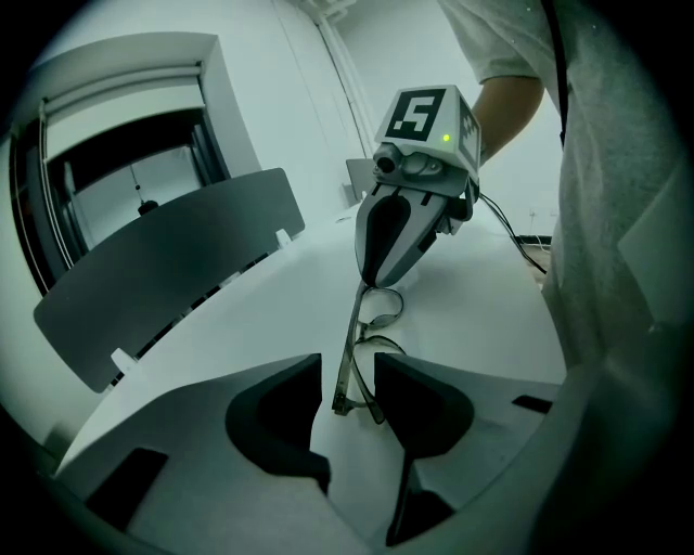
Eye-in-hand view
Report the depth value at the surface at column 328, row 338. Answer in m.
0.156 m

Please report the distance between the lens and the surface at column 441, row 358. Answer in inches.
4.1 in

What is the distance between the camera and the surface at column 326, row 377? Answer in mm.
120 mm

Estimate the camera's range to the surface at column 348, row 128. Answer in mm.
1025 mm

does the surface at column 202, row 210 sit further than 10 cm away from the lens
yes

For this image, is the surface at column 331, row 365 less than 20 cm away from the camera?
yes

